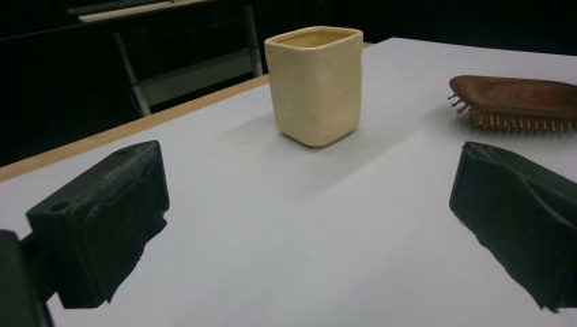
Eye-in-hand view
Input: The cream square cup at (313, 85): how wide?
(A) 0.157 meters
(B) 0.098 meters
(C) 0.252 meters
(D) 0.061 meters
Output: (B)
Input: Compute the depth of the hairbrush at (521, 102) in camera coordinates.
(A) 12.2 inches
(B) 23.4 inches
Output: (A)
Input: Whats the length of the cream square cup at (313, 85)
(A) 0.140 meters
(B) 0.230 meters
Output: (A)
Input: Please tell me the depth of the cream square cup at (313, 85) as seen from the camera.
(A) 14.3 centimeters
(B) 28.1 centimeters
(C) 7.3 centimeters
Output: (B)
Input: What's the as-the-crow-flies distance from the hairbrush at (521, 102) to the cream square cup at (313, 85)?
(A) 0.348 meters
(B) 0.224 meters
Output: (B)
